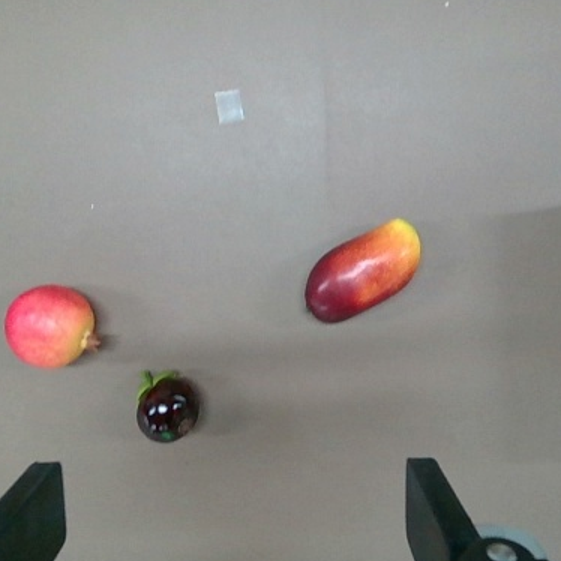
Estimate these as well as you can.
the oval red-and-yellow fruit at (368, 269)_width: 6.2 cm
grip width for the dark round fruit at (168, 408): 5.5 cm
length estimate for the oval red-and-yellow fruit at (368, 269): 11.4 cm
